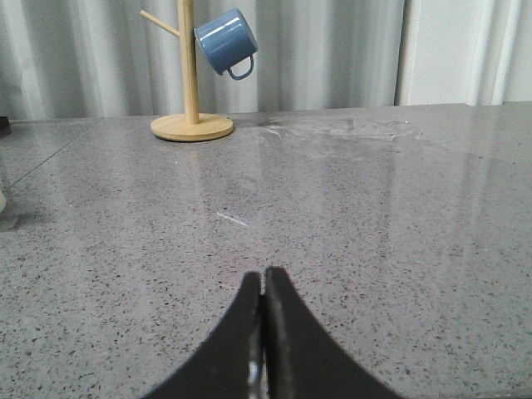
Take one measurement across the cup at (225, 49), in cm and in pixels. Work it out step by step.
Actual span: about 7.2 cm
Edge pixels: (207, 59), (253, 35)
Span in pixels = sqrt((253 - 207)^2 + (59 - 35)^2) = 52 px
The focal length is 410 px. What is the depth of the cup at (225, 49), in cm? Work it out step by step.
Depth = focal length * actual span / span in pixels = 410 * 7.2 / 52 = 56.8 cm
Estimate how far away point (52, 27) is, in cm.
72.1
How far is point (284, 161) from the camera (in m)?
0.506
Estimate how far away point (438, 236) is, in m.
0.329
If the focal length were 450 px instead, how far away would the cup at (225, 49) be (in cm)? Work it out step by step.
Depth = focal length * actual span / span in pixels = 450 * 7.2 / 52 = 62.3 cm
